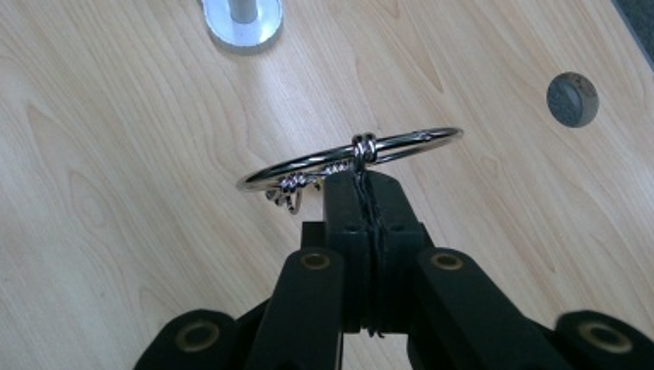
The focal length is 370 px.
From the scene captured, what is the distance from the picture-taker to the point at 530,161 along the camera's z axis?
0.311m

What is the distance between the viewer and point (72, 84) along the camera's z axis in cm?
26.5

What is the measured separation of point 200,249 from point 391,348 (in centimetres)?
16.2

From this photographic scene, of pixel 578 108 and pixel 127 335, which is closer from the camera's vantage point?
pixel 127 335

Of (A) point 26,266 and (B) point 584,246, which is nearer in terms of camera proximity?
(A) point 26,266

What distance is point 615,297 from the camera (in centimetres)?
31.4

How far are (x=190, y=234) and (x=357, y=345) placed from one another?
0.490 ft

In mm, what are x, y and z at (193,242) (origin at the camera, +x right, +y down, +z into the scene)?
(-97, 42, 269)

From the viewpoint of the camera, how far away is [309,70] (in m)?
0.289

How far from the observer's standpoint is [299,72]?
28.8 cm

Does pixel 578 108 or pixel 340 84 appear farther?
pixel 578 108

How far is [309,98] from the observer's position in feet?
0.945

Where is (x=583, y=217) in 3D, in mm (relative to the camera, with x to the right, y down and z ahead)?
(217, 27, 314)

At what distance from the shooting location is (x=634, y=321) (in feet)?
1.031

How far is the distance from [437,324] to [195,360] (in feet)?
0.124

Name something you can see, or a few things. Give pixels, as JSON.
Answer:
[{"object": "key ring", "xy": [354, 157]}]

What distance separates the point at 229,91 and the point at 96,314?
0.605 feet

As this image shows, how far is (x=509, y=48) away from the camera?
0.314 meters
